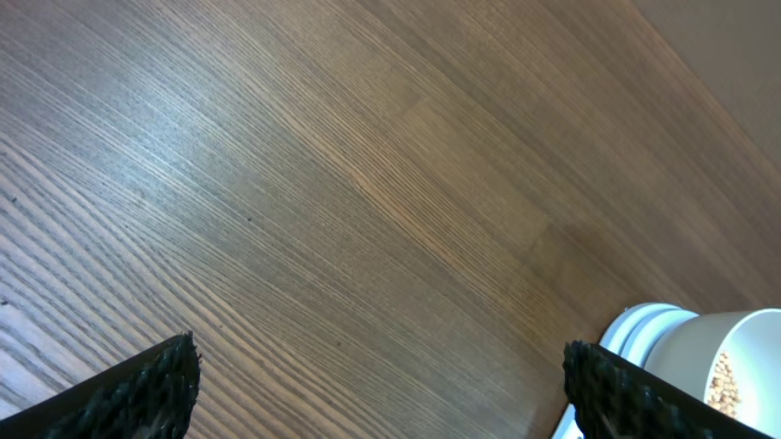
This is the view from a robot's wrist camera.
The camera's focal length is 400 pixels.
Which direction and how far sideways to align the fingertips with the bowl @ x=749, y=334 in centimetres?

right 30.3 centimeters

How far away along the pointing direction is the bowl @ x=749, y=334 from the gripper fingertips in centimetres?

18.5 centimeters

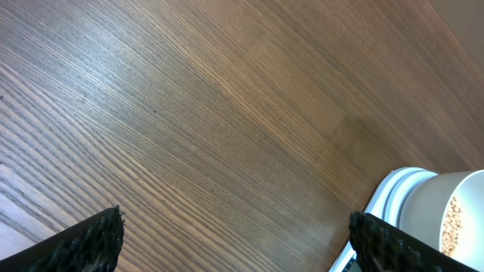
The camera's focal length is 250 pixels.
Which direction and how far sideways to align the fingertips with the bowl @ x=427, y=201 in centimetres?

right 22.1 centimeters

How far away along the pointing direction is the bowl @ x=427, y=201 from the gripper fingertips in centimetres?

15.6 centimeters

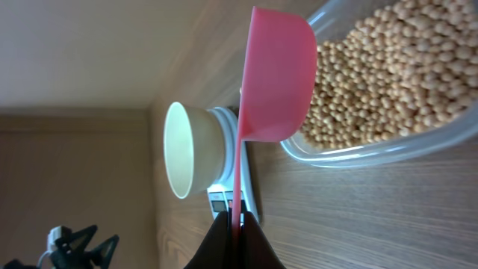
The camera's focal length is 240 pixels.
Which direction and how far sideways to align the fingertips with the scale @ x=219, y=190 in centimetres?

left 3.4 centimeters

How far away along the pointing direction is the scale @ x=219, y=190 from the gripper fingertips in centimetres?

30.6 centimeters

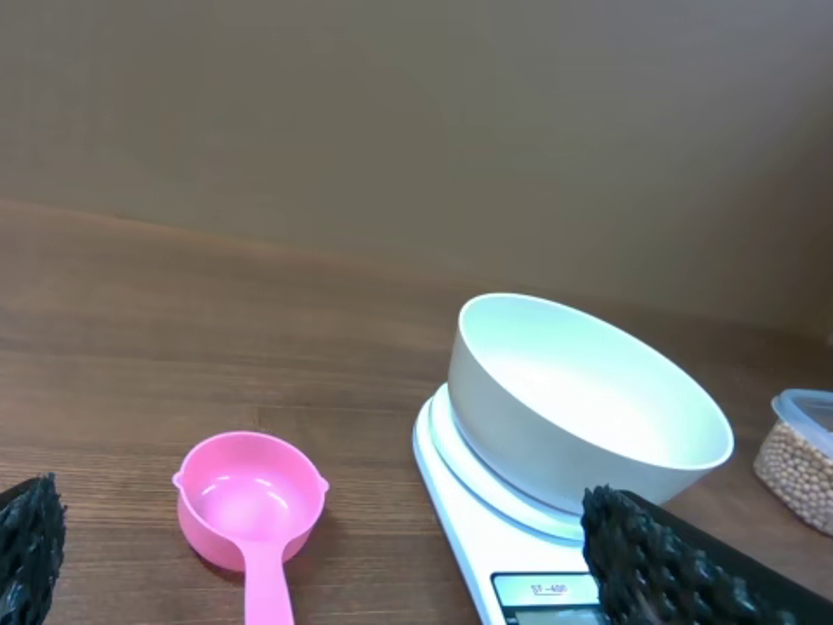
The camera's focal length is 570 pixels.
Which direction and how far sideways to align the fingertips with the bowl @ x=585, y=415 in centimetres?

right 18.0 centimeters

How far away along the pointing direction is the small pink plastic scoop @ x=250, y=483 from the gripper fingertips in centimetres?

16.8 centimeters

